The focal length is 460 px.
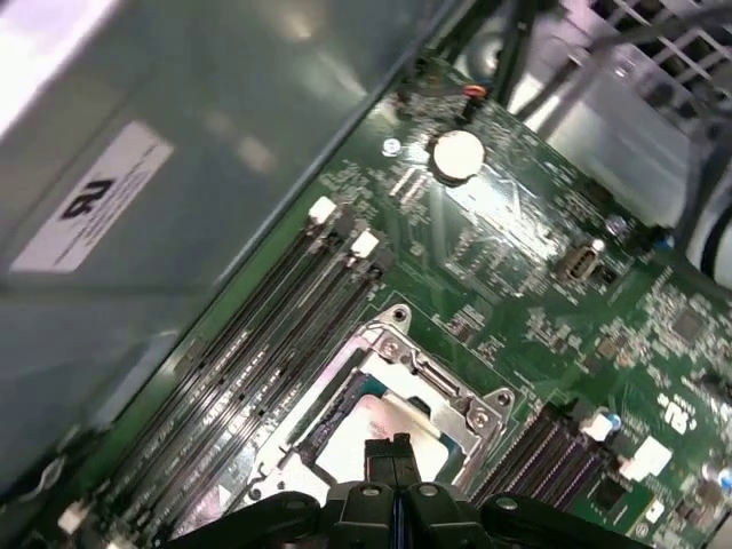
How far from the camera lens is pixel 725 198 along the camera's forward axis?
20.6 cm

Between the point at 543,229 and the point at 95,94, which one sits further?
the point at 543,229

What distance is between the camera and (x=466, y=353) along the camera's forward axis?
18.9cm

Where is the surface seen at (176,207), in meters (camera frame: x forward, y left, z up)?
(0.103, 0.043, 0.016)

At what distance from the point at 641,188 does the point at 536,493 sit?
14.3 cm

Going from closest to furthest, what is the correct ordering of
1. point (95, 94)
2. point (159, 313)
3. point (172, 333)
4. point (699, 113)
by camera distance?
point (95, 94)
point (159, 313)
point (172, 333)
point (699, 113)

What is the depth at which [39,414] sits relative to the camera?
0.406 ft

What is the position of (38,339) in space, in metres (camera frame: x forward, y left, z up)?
(0.092, 0.067, -0.012)

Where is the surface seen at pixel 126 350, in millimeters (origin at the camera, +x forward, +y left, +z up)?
(144, 76, -23)

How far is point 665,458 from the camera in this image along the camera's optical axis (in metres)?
0.191

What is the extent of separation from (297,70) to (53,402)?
0.365 feet

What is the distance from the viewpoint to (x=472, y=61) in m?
0.207

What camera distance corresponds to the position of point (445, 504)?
10.3cm

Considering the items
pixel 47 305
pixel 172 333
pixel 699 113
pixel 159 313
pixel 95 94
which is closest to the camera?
pixel 95 94

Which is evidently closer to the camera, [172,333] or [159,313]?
[159,313]

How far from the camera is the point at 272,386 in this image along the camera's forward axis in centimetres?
18.4

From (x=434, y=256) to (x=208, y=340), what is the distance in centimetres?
9.8

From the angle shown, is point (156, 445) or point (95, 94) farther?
point (156, 445)

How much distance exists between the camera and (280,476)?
7.05 inches

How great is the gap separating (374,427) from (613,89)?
7.30 inches

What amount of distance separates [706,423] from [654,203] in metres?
0.099

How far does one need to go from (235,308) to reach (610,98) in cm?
19.3

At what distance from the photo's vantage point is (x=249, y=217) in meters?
0.157
